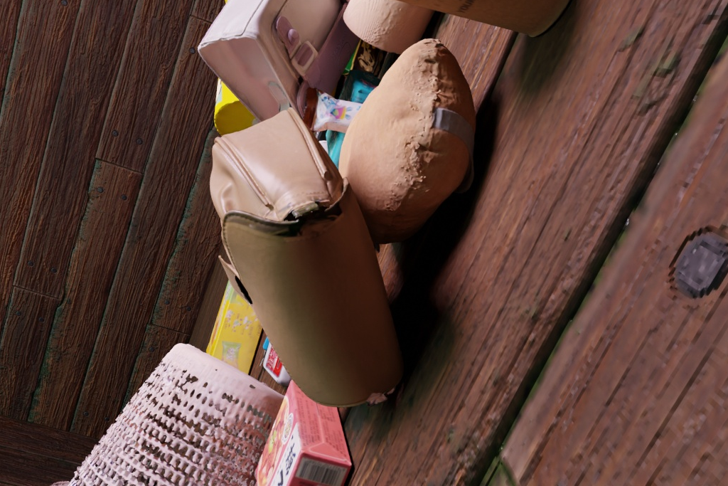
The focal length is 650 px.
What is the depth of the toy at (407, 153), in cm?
52.0
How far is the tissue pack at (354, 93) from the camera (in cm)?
72.5
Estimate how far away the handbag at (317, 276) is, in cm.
46.1
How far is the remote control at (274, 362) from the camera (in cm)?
82.7
